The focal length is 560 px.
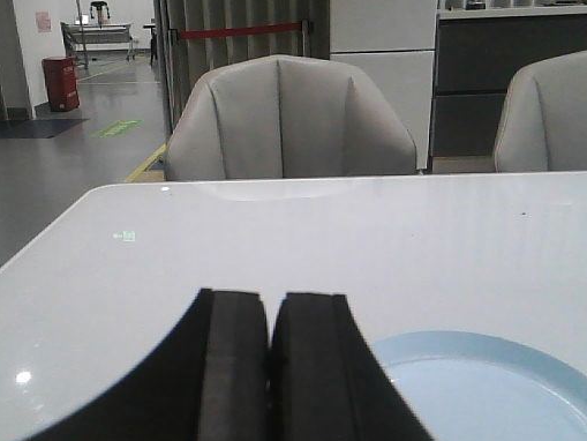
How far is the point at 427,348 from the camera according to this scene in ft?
1.518

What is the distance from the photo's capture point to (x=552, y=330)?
1.581ft

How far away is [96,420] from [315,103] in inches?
43.99

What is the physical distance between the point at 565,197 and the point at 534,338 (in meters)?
0.381

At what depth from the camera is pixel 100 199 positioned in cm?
87.4

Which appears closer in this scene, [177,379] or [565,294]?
[177,379]

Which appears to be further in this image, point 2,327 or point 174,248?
point 174,248

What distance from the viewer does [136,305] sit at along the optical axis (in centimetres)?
55.1

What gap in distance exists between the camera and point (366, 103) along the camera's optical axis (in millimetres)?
1124

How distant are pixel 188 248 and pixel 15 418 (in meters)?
0.301

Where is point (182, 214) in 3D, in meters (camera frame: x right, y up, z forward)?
(-0.157, 0.009, 0.795)

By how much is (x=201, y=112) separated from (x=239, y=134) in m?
0.088

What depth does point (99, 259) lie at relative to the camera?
65.7cm

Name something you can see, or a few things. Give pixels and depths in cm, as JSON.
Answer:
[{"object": "plate", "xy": [585, 387], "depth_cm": 39.3}]

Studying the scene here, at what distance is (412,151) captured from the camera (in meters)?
1.072

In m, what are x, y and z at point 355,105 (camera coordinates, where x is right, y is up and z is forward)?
(0.124, 0.230, 1.131)

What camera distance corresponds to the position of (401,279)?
22.84 inches

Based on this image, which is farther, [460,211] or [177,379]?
[460,211]
